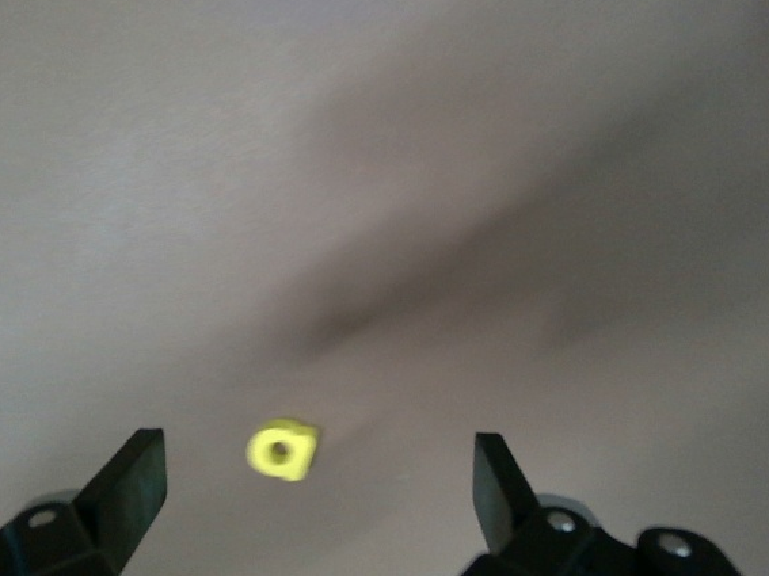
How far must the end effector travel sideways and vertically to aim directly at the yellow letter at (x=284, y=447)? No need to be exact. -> Left: 2 cm and down: 3 cm.
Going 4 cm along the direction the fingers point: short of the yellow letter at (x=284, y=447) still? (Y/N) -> Y.
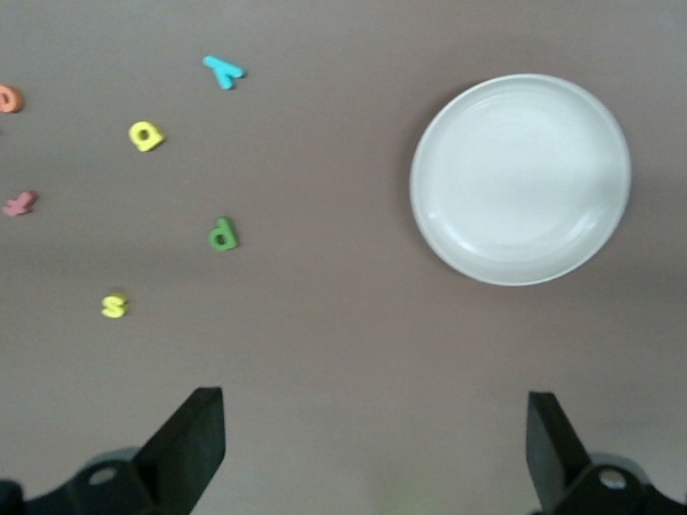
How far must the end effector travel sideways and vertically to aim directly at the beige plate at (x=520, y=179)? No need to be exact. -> Right: 12 cm and up: 5 cm.
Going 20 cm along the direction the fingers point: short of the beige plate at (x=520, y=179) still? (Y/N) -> Y.
